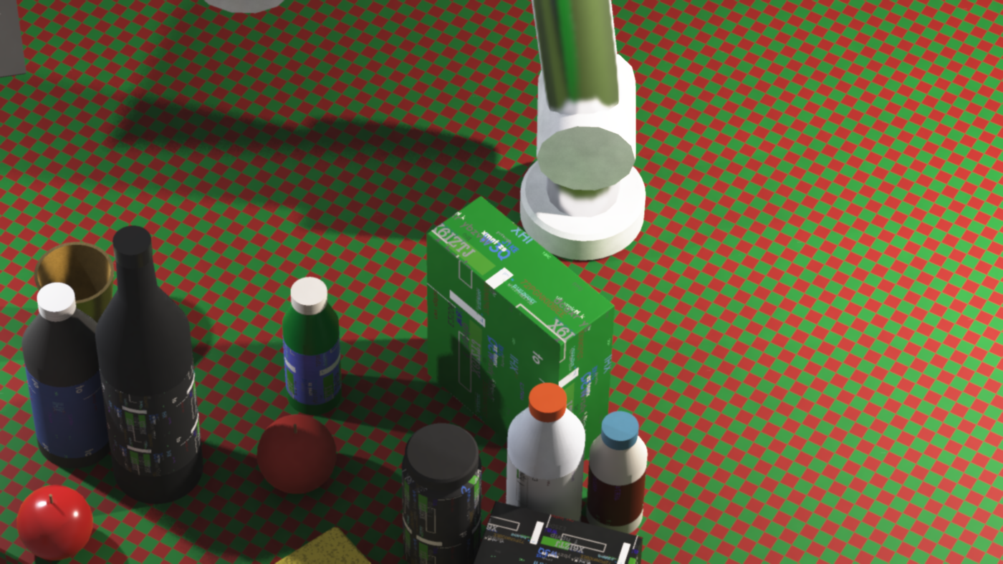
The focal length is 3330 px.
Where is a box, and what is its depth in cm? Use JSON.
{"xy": [513, 322], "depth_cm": 270.2}
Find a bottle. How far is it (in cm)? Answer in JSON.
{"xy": [312, 349], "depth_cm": 278.1}
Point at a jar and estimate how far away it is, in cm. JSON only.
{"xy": [441, 496], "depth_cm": 265.0}
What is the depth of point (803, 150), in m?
3.049
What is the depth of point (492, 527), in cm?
268.7
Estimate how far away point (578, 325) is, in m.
2.675
